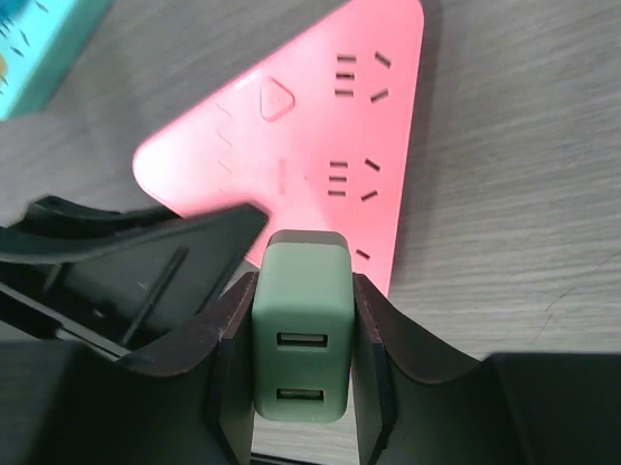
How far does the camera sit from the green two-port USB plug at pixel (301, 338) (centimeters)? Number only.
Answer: 11.1
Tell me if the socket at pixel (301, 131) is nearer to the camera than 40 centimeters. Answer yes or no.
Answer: yes
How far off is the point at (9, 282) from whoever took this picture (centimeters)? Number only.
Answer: 17.3
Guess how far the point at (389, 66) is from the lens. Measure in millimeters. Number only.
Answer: 169
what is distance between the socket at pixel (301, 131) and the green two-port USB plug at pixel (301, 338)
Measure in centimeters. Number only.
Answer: 9.5
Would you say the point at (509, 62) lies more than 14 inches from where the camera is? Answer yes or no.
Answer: no
